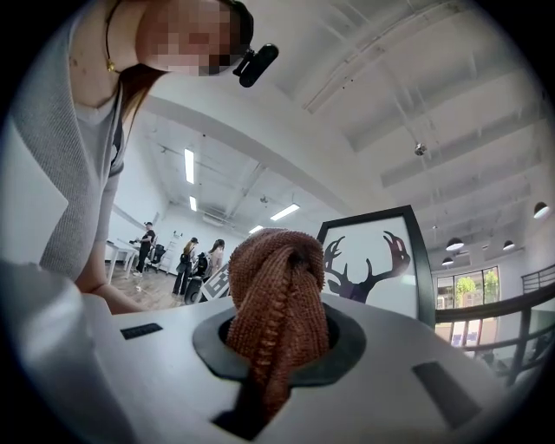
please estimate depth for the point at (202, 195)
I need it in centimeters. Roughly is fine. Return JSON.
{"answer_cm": 473}
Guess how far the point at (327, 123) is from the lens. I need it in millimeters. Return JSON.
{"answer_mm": 1920}
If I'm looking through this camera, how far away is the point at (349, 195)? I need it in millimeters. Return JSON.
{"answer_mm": 1752}
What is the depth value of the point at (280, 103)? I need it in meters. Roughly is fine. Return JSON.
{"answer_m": 1.41}
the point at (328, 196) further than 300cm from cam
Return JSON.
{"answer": false}
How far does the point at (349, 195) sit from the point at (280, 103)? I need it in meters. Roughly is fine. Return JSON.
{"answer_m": 1.61}
